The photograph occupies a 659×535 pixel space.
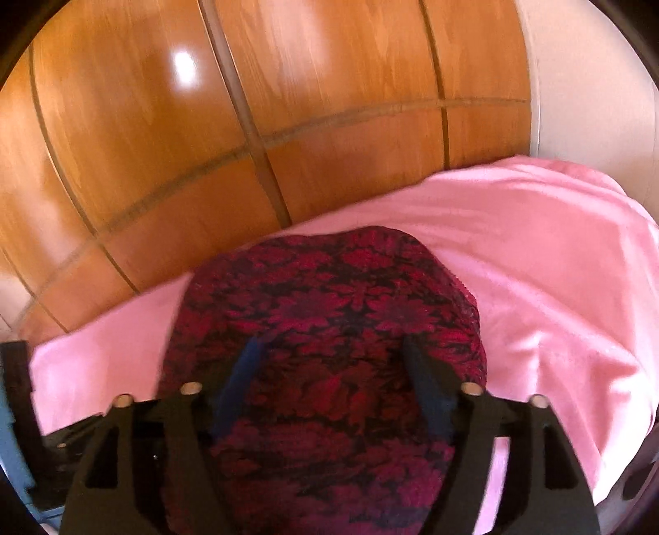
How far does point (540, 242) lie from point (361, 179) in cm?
33.1

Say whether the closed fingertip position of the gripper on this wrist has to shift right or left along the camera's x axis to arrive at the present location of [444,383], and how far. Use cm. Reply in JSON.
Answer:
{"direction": "right", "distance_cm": 3.9}

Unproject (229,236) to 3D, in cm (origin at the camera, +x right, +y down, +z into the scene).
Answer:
(-18.5, -7.2, 44.3)

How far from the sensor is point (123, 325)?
357mm

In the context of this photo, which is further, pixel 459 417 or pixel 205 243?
pixel 205 243

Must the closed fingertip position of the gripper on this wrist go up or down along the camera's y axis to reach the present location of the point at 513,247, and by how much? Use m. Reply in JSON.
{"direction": "up", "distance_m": 0.071}

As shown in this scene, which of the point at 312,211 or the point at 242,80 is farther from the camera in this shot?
the point at 312,211

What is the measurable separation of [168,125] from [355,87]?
12.59 inches

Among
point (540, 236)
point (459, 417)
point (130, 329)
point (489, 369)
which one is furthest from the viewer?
point (130, 329)

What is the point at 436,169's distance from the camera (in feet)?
1.587

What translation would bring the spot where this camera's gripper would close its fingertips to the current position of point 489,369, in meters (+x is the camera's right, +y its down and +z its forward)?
(0.135, 0.043, 0.043)

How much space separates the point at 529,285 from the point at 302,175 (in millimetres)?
386

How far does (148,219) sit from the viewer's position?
36.7cm

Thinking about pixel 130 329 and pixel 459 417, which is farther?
pixel 130 329

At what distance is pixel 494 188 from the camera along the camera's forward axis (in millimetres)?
352

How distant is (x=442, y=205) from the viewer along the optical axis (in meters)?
0.351

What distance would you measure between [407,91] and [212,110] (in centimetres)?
34.9

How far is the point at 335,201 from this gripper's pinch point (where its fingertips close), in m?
0.377

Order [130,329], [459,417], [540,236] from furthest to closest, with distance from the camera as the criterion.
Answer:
[130,329], [540,236], [459,417]

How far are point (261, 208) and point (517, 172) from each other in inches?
19.68

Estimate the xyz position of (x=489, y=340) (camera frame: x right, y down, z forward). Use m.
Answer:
(0.145, 0.059, 0.190)

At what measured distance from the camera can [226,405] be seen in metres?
0.074

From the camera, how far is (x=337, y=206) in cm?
46.9

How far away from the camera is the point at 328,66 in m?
0.313

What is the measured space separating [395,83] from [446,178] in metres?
0.208

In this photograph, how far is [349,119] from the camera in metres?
0.383

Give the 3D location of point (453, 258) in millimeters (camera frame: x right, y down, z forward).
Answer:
(142, -20, 265)
